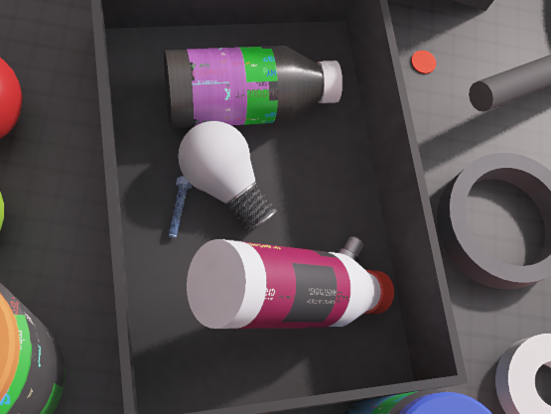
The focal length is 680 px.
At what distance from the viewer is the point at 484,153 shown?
54.1cm

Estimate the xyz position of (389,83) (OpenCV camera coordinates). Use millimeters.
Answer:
(79, -85, 473)

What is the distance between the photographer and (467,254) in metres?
0.48

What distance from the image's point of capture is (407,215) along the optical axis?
460mm

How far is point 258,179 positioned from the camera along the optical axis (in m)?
0.50

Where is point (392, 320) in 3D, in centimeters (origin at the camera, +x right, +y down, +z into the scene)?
(8.3, 8.1, 48.2)

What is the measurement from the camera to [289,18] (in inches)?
21.28

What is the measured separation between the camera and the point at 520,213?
0.53m

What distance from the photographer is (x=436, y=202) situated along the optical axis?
52.0cm

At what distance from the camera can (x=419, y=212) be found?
0.44m

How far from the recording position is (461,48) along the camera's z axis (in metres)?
0.57

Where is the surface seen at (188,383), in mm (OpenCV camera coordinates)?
(-58, 117, 445)

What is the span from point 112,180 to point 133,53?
148 mm
